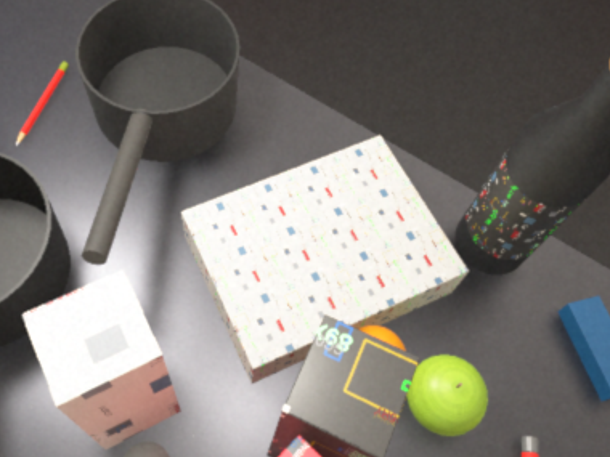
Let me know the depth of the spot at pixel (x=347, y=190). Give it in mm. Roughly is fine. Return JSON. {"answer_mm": 668}
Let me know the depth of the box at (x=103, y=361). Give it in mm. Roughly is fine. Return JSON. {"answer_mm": 436}
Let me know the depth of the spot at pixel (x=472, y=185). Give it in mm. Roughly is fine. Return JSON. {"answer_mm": 1843}
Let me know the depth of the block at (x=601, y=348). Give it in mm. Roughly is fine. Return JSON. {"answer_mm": 658}
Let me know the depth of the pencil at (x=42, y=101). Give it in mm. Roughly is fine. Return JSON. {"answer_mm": 738}
